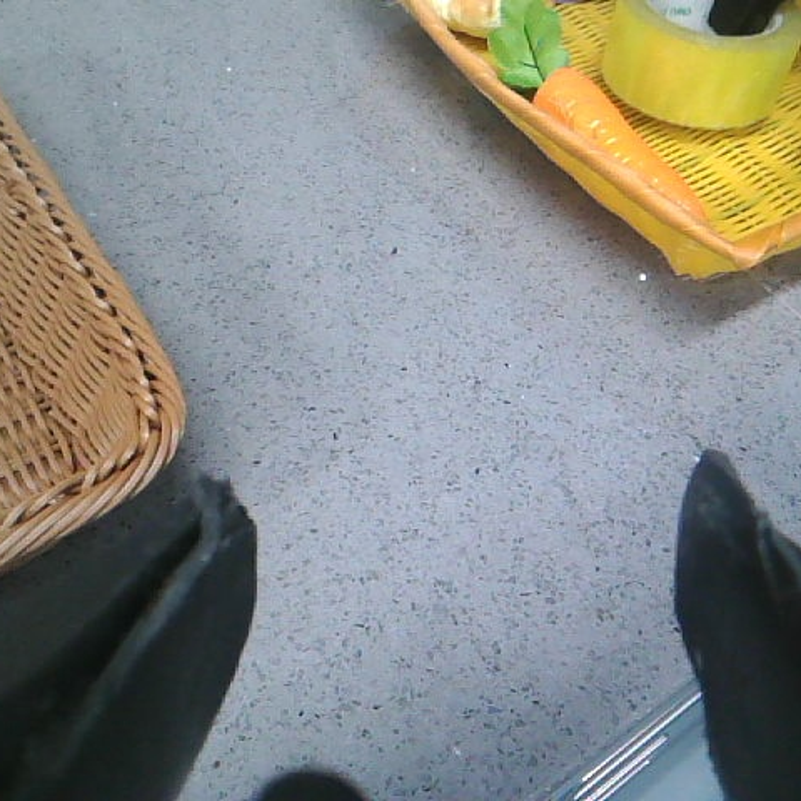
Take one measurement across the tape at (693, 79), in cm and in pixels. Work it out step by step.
Real size ≈ 10.6 cm
Edges: (603, 63), (789, 67)
Size in the image = √((789 − 603)² + (67 − 63)²) = 186 px
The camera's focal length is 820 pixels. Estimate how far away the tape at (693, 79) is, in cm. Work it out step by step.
Depth = focal length × real size ÷ size in the image = 820 × 10.6 ÷ 186 = 46.7 cm
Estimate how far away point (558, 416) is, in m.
0.362
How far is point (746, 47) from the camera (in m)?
0.443
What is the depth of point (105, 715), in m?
0.074
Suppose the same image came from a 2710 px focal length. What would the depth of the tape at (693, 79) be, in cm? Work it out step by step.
Depth = focal length × real size ÷ size in the image = 2710 × 10.6 ÷ 186 = 154.4 cm
